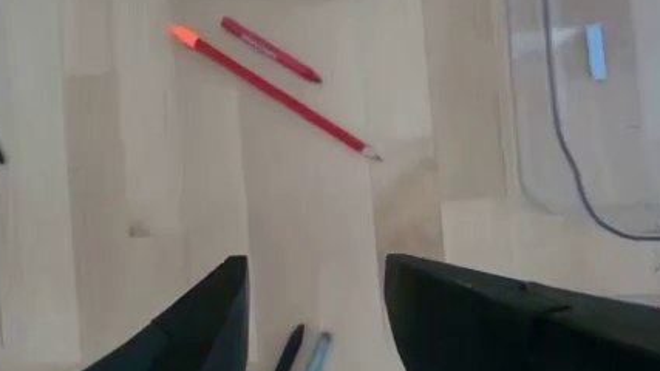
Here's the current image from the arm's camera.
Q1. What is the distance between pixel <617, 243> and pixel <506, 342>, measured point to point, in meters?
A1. Somewhere around 0.351 meters.

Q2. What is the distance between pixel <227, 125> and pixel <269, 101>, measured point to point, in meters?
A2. Somewhere around 0.037 meters.

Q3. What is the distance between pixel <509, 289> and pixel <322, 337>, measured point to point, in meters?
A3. Somewhere around 0.309 meters.

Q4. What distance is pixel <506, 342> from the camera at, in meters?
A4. 0.068 meters.

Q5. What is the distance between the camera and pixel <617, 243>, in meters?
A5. About 0.372 meters from the camera.

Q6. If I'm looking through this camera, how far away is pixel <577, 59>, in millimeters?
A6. About 376 millimeters from the camera.

